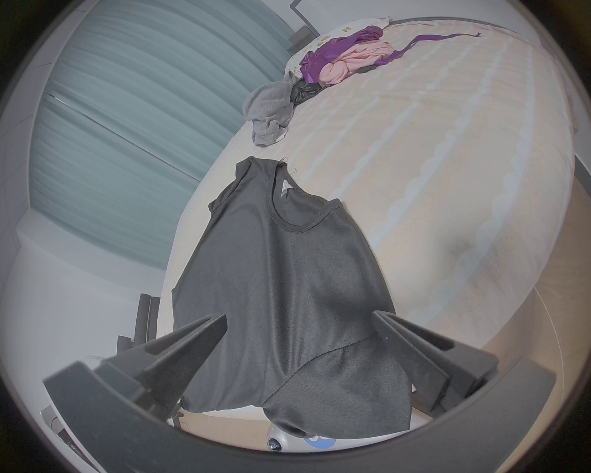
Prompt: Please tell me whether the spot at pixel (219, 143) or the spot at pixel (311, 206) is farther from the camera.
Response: spot at pixel (219, 143)

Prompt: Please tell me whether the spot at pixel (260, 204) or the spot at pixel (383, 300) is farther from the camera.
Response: spot at pixel (260, 204)

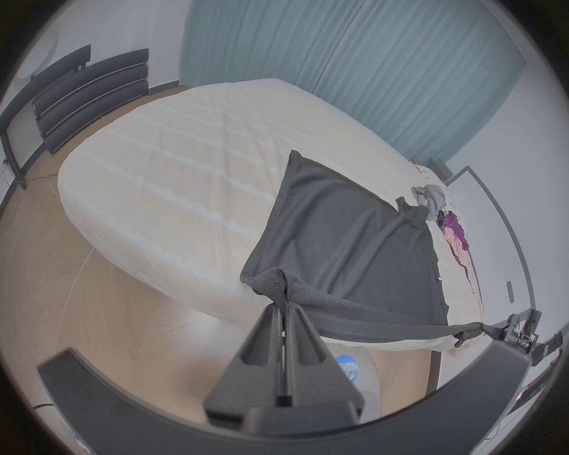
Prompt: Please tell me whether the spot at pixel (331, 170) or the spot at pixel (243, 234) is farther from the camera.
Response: spot at pixel (331, 170)

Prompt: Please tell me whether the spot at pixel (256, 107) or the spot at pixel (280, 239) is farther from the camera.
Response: spot at pixel (256, 107)

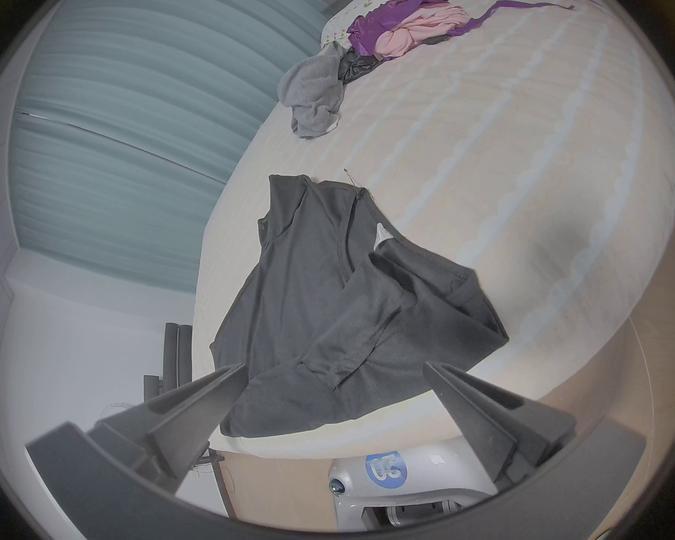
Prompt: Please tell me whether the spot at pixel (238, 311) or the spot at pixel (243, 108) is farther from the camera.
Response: spot at pixel (243, 108)

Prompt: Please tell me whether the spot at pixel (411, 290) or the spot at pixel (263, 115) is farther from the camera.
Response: spot at pixel (263, 115)

